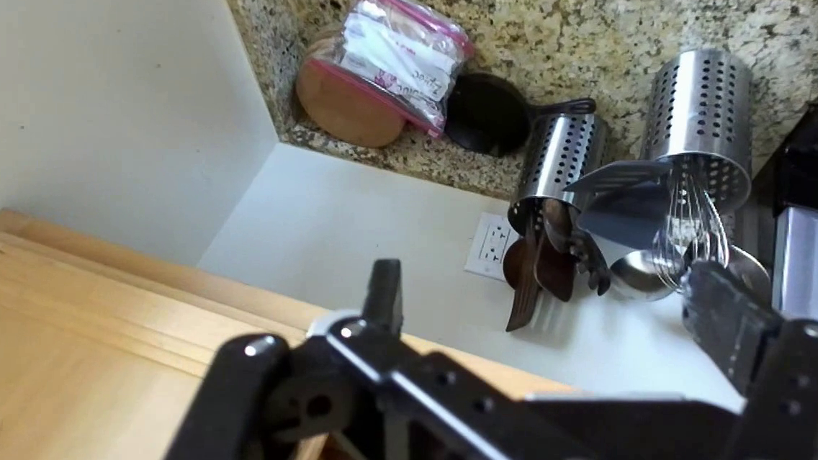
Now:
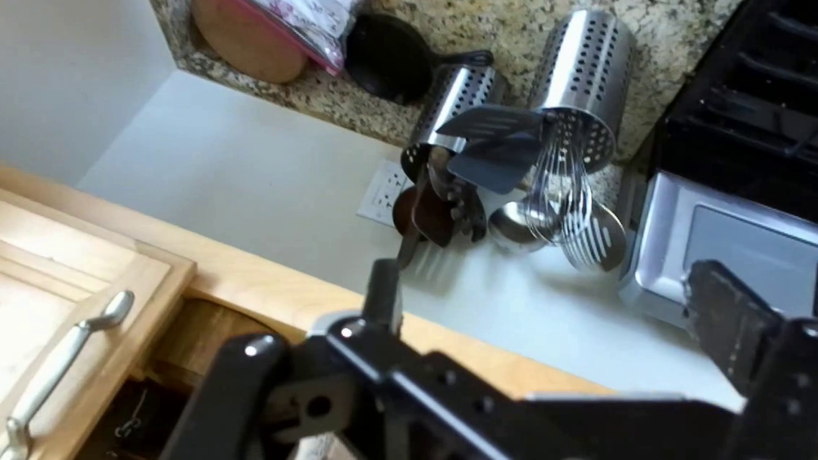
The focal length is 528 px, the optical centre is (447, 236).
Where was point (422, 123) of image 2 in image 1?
[528, 176]
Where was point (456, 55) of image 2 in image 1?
[554, 104]
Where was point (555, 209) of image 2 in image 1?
[681, 254]
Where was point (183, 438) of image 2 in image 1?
on the gripper
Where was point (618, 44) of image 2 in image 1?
[737, 81]
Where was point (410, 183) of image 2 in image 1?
[516, 236]
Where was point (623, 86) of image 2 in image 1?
[748, 123]
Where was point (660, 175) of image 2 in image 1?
[792, 209]
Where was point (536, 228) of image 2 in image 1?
[666, 276]
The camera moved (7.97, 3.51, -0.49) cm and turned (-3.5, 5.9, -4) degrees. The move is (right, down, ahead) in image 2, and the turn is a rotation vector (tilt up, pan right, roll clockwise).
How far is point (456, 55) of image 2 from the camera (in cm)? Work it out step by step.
Same point in image 1: (554, 104)
Lens distortion: small
Without the rotation = (554, 104) rotated by (3.5, -5.9, 4) degrees = (510, 78)
Parallax in x = 510 - 456 = 54 px
Pixels from centre = 510 - 447 = 63 px
Depth = (focal length × move right - pixels from centre × move ahead) / parallax = (528 × 7.97 - 63 × (-0.49)) / 54 = (4208.16 - (-30.87)) / 54 = 4239.03 / 54 = 78.5 cm
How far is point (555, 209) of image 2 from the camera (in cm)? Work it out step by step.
Same point in image 1: (681, 254)
Lens distortion: small
Without the rotation = (681, 254) rotated by (3.5, -5.9, 4) degrees = (618, 235)
Parallax in x = 618 - 555 = 63 px
Pixels from centre = 618 - 447 = 171 px
Depth = (focal length × move right - pixels from centre × move ahead) / parallax = (528 × 7.97 - 171 × (-0.49)) / 63 = (4208.16 - (-83.79)) / 63 = 4291.95 / 63 = 68.1 cm
